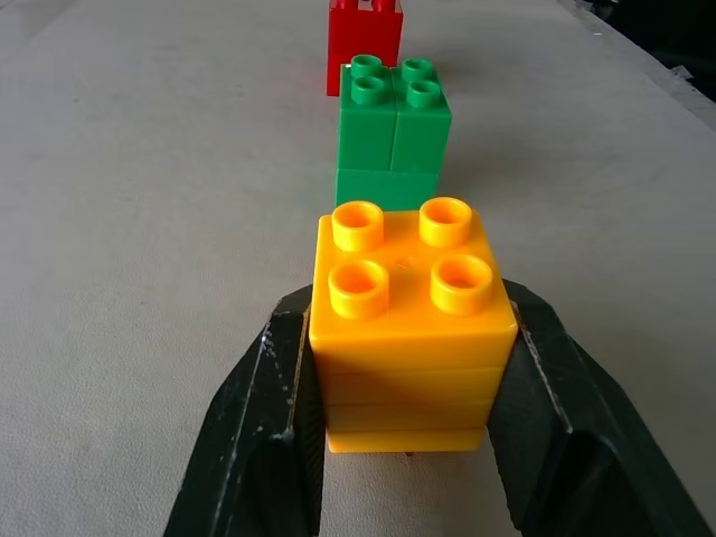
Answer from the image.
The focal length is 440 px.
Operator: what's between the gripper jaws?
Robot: A yellow-orange stack of studded toy blocks is between the jaws.
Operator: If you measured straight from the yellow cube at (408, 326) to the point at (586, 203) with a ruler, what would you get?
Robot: about 4.8 inches
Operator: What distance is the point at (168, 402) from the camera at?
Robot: about 3.7 inches
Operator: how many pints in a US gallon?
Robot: 8 pints
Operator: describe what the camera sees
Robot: A black gripper has its jaws around a yellow-orange toy block stack, with green and red toy blocks further back on a grey surface.
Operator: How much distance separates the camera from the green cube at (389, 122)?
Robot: about 4.9 inches
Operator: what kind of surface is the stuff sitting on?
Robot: It's a plain, light grey, lightly textured flat surface.
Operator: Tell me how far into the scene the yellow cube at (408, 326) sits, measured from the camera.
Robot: about 2.7 inches
